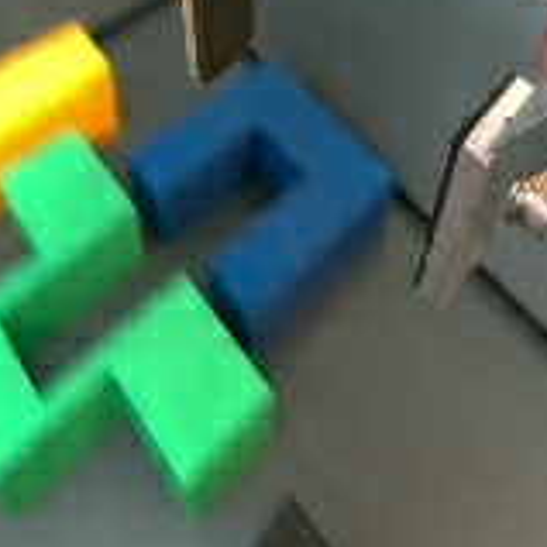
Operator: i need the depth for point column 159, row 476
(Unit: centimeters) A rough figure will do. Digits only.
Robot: 23
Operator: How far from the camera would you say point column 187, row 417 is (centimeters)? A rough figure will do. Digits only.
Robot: 22
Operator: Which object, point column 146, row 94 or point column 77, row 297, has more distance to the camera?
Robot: point column 146, row 94
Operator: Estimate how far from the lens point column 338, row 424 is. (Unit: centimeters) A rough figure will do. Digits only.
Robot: 25
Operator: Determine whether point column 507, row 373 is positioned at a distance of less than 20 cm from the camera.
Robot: no
